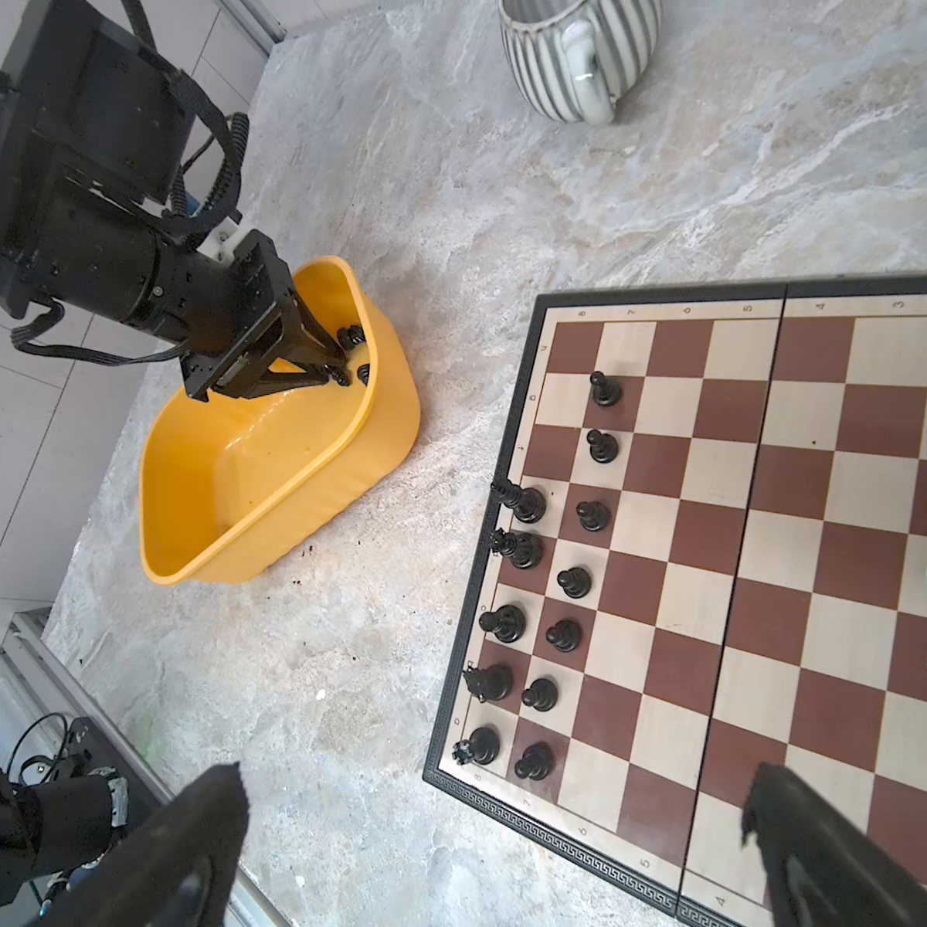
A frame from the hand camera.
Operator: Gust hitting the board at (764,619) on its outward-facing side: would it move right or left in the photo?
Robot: left
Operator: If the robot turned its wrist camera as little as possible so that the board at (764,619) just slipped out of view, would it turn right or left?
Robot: left
